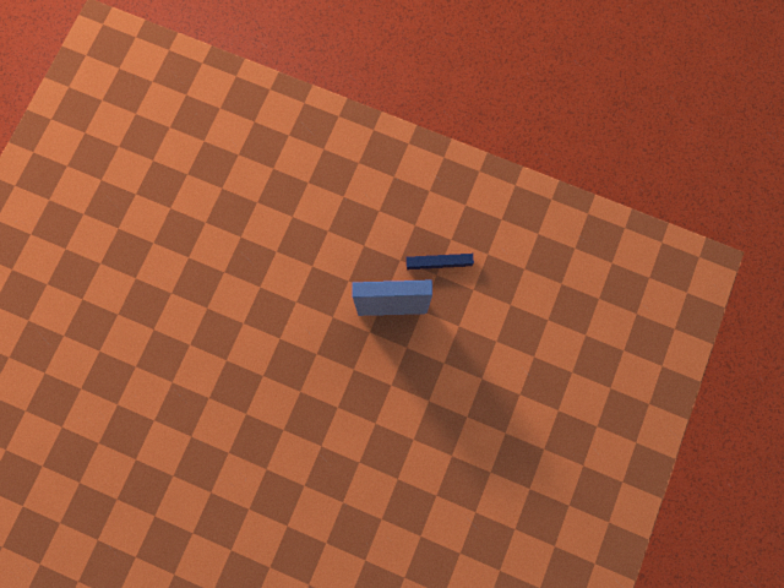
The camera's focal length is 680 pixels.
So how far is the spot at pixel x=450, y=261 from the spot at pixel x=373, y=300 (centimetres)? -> 13.8 cm
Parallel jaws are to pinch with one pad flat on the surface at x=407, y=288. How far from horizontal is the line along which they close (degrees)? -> 90 degrees
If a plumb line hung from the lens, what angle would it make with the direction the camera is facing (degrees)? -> 11 degrees
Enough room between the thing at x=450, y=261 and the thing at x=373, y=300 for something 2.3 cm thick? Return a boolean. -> True
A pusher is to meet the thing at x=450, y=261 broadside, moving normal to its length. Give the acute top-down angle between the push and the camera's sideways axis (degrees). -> 87 degrees
